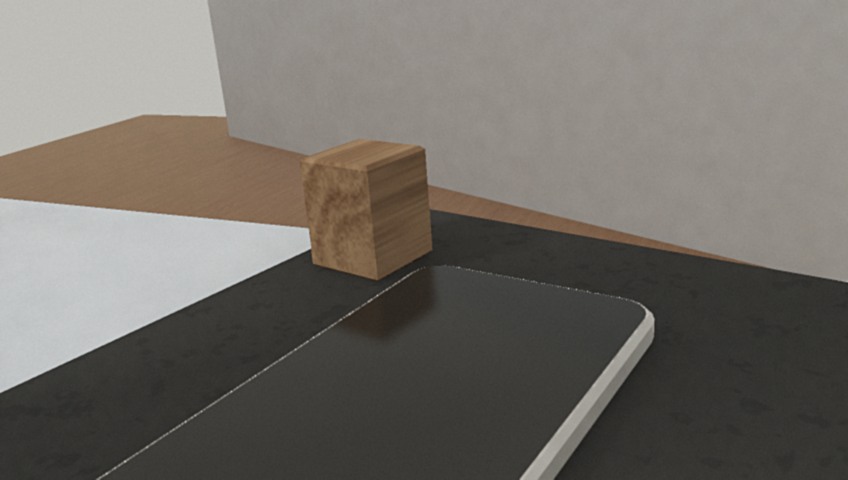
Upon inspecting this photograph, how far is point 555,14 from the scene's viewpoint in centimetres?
281.3

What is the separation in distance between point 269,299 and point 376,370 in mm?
74

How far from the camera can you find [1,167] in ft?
15.078

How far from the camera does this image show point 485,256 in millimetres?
263

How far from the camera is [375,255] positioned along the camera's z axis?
0.800 ft

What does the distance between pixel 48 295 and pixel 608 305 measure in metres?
0.187

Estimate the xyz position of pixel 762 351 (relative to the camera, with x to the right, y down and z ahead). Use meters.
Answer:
(0.086, 0.028, 0.191)

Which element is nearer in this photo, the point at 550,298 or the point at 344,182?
the point at 550,298

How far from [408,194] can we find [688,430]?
4.83 inches

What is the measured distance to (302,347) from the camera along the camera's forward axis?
7.59 inches

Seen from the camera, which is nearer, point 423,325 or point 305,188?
point 423,325

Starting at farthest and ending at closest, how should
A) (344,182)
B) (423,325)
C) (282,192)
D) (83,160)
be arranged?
(83,160) → (282,192) → (344,182) → (423,325)

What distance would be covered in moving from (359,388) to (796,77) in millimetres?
2414

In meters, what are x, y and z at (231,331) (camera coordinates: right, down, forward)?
(-0.057, 0.027, 0.222)

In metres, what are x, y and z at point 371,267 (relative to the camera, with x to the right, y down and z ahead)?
(-0.017, 0.009, 0.247)

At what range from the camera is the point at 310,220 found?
0.846ft

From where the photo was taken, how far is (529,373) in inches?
6.84

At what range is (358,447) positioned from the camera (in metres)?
0.152

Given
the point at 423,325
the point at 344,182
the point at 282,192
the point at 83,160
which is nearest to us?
the point at 423,325

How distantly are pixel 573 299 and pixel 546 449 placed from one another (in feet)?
0.222

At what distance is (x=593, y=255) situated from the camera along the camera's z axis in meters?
0.257

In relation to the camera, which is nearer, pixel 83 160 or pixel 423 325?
pixel 423 325

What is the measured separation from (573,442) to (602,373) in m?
0.022
